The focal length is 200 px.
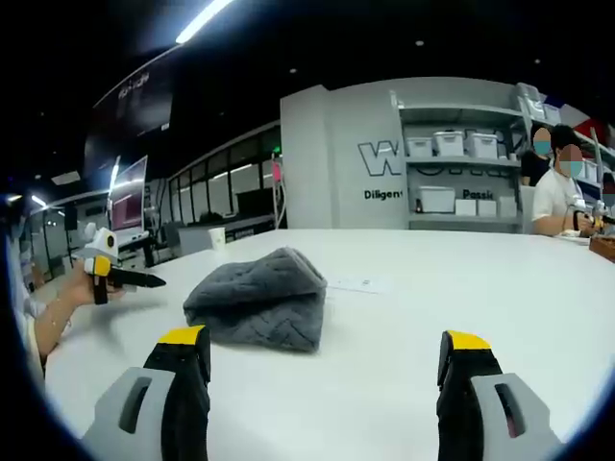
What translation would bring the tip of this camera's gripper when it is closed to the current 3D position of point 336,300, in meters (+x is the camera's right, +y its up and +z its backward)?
(0.020, -0.045, -0.195)

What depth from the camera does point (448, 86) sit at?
167.3cm

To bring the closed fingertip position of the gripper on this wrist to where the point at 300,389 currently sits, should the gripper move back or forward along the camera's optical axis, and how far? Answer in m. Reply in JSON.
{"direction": "forward", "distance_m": 0.021}

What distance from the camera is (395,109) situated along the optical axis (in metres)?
1.592

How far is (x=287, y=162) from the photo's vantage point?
2742mm

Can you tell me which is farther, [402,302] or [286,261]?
[402,302]

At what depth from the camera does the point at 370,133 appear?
2351 mm

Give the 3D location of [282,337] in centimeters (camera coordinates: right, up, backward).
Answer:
(-4.0, -11.1, -20.9)

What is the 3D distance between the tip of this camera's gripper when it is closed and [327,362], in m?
0.093

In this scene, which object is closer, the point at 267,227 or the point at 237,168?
the point at 267,227

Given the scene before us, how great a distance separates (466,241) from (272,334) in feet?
2.268

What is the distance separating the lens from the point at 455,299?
263 mm

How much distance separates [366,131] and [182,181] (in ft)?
18.481

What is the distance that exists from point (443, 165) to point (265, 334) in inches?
101.12

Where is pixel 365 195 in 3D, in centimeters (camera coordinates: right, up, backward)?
(62.3, 56.8, -255.7)

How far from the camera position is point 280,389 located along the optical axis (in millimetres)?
148

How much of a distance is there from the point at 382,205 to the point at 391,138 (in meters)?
0.882

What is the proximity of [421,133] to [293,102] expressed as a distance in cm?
184.7

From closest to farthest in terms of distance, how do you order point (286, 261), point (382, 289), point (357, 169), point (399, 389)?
1. point (399, 389)
2. point (286, 261)
3. point (382, 289)
4. point (357, 169)

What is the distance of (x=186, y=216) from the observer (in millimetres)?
5305

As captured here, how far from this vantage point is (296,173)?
8.914 feet

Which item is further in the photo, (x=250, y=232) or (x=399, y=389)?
(x=250, y=232)

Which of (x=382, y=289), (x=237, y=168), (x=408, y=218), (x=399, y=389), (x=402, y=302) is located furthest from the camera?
(x=237, y=168)

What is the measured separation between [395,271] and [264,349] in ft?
1.036

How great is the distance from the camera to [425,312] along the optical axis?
248mm

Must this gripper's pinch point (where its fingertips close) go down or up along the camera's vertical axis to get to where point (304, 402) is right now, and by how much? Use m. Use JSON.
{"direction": "down", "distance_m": 0.085}

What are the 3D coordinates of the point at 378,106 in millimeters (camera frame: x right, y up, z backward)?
(803, 1769, -2203)
